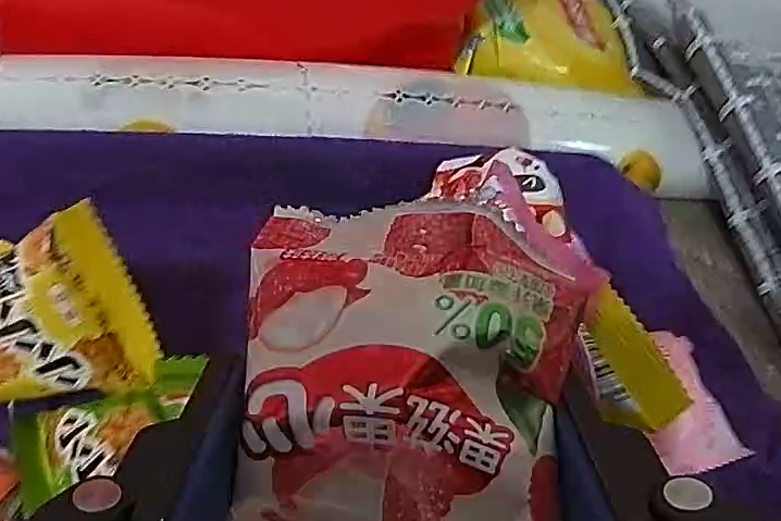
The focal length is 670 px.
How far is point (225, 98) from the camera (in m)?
0.25
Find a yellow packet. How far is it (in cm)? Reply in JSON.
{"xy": [53, 321], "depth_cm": 14.8}
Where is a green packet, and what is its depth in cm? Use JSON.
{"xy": [65, 444], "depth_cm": 14.7}
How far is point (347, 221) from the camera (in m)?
0.12
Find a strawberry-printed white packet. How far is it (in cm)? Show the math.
Pixel: (410, 335)
Opposite edges: (245, 395), (552, 432)
Apparent span = √((552 - 245)² + (432 - 395)²) = 309 px
True span ≈ 4.8 cm
Depth = focal length · true span / apparent span = 670 · 4.8 / 309 = 10.4 cm
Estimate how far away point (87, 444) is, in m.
0.14
